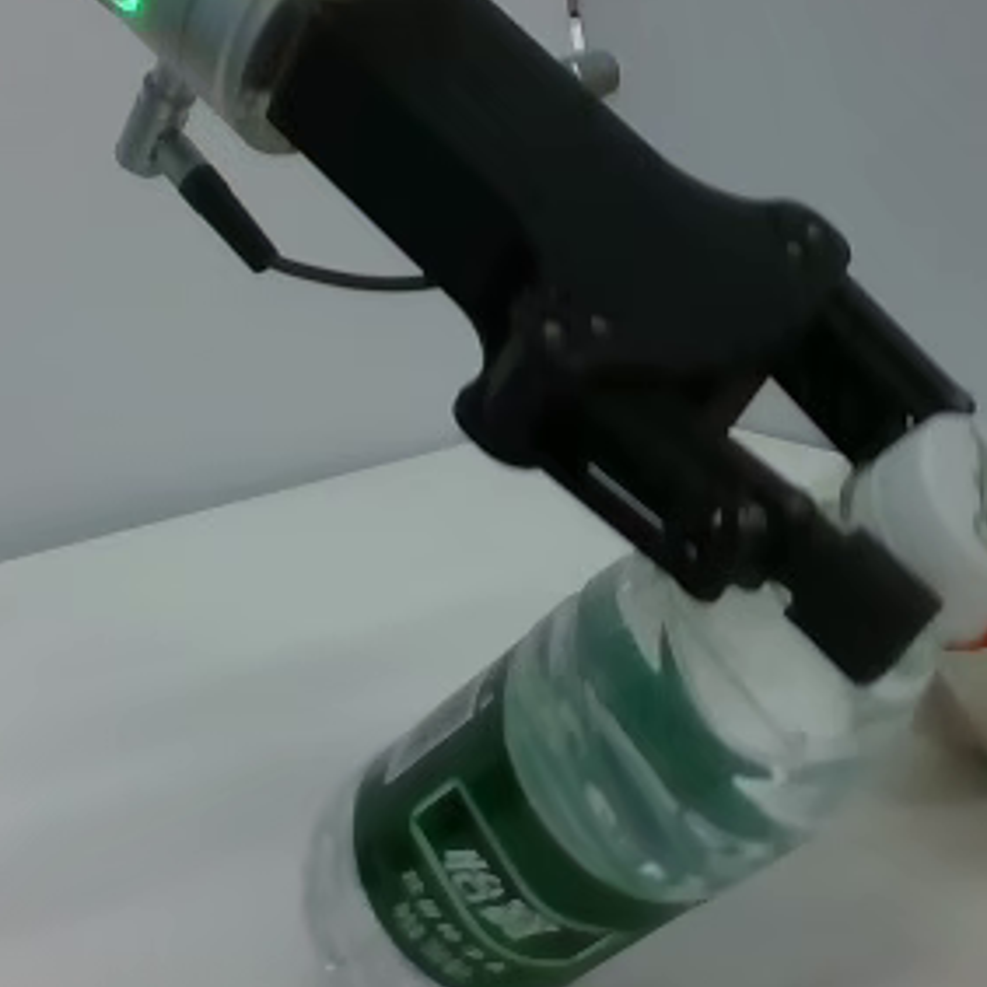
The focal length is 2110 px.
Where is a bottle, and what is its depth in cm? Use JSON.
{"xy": [656, 747], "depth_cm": 35.0}
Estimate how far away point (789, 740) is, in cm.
33.9
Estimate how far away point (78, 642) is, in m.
0.738
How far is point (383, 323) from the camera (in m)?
0.931
